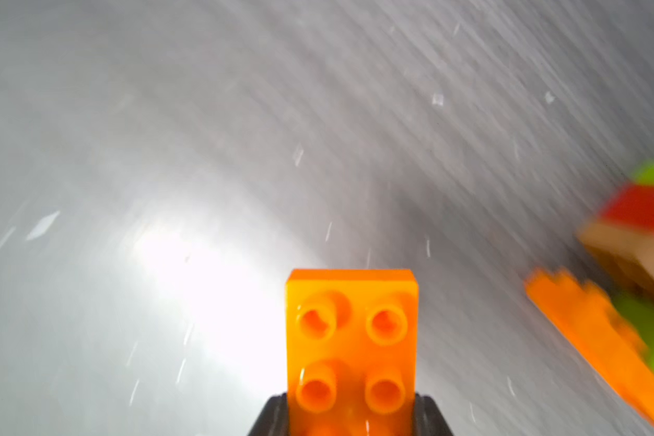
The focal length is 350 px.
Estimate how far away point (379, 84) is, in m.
0.14
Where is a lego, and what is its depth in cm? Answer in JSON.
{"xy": [349, 311], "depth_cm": 8.0}
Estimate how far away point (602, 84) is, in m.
0.14
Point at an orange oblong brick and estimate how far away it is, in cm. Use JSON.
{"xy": [579, 309], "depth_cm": 11.7}
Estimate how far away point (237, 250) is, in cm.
14.5
